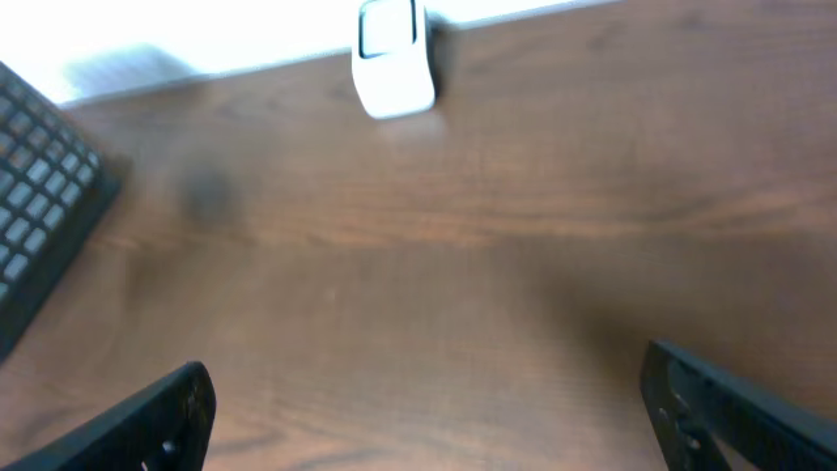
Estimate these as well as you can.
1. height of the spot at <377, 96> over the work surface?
3.3 cm
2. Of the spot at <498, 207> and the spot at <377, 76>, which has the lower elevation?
the spot at <498, 207>
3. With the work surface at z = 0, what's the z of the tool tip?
22.8 cm
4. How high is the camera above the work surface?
32.1 cm
